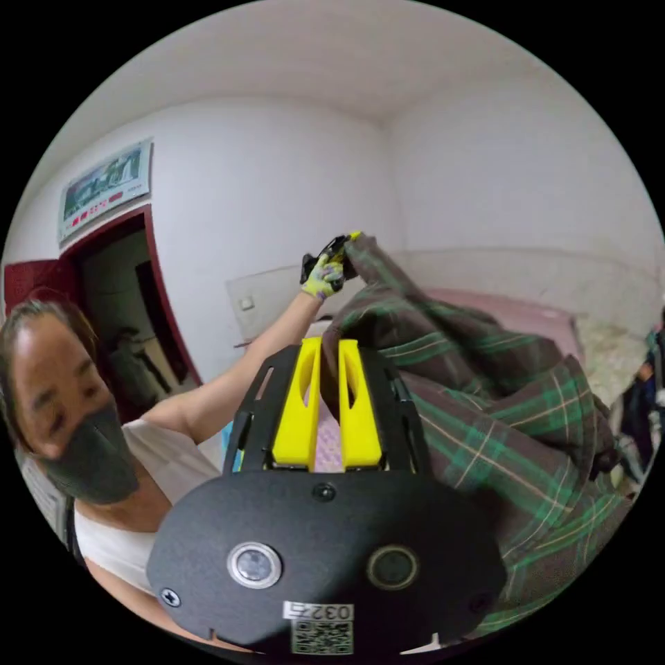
Input: Which of the point at (336, 307) or the point at (258, 330) is the shorter distance from the camera?
Output: the point at (258, 330)
Input: Give me the range from the camera to the point at (332, 302). (in meters)
Output: ~1.78 m
Input: How far are the point at (332, 302) and the point at (258, 330) from each other (meters)?
Output: ~0.71 m
